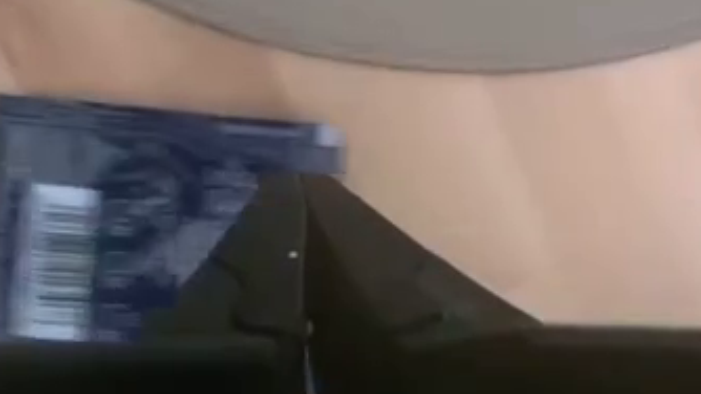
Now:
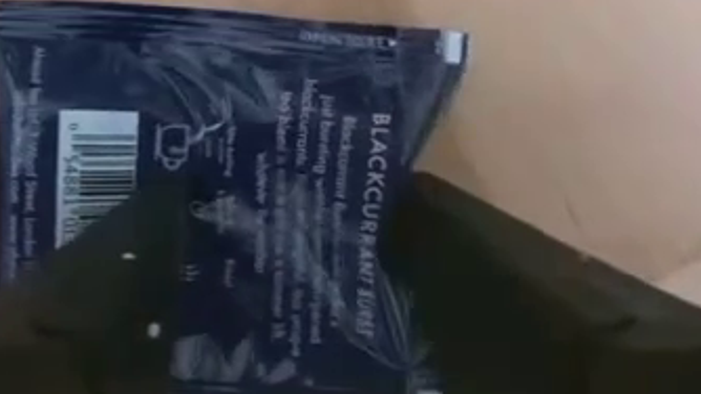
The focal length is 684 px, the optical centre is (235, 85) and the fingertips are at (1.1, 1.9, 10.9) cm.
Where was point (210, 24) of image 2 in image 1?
[156, 116]
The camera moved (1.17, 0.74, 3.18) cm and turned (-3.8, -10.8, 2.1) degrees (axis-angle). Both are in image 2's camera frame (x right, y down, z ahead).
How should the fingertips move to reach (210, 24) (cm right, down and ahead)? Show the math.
In image 1: (156, 116)
Lens distortion: small
With the camera's turn undone = (156, 116) rotated by (3.8, 10.8, -2.1) degrees = (286, 71)
Shift in x = 286 − 210 = 76 px
Pixels from centre = 286 − 235 = 51 px
Depth = (focal length × move right − pixels from centre × move ahead) / shift = (684 × 1.17 − 51 × 3.18) / 76 = (800.28 − 162.18) / 76 = 638.1 / 76 = 8.4 cm
Right of the camera = (x − centre x) × depth / focal length = (210 − 235) × 8.4 / 684 = -0.3 cm
Down from the camera = (y − centre y) × depth / focal length = (24 − 85) × 8.4 / 684 = -0.7 cm
Offset = (right, down, depth) − fingertips = (-0.3, -0.7, 8.4) − (1.1, 1.9, 10.9) = (-1.4, -2.6, -2.5) cm
Would closing now pinch that exact spot? no
